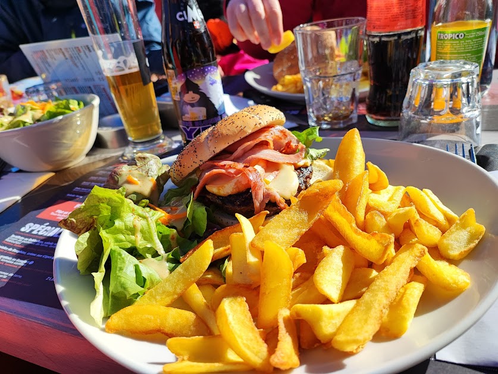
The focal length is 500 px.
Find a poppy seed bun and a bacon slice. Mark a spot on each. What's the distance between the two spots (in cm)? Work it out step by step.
Poppy seed bun: at (223, 137), depth: about 43.0 cm
Bacon slice: at (250, 157), depth: about 42.6 cm
Gap in the image plane: about 2.9 cm
Depth gap = 43.0 - 42.6 = 0.4 cm
Distance = sqrt(gap in the image plane^2 + depth gap^2) = sqrt(2.9^2 + 0.4^2) = 2.9 cm
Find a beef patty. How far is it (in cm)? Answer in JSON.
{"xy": [246, 198], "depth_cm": 41.3}
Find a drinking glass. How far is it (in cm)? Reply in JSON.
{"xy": [331, 69], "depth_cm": 54.4}
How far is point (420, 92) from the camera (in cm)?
44.5
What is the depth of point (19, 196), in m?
0.519
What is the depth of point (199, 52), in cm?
54.8
